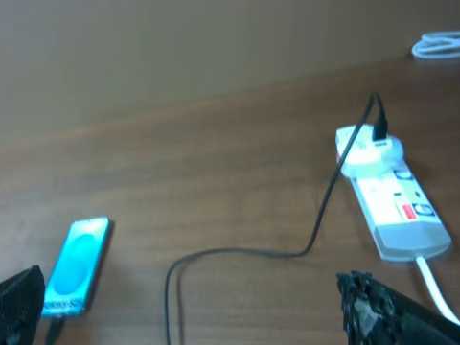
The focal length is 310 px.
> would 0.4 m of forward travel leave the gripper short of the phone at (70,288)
no
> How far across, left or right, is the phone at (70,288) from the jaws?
16.1 cm left
